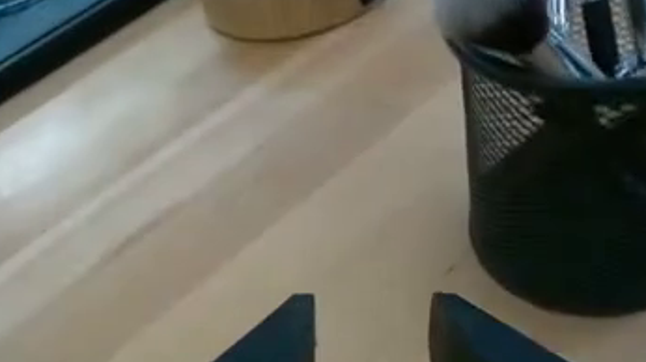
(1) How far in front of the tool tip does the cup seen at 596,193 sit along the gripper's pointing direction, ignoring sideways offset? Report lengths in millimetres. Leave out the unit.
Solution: 68
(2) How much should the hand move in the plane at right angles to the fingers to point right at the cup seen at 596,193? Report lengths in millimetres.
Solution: right by 75, then up by 3
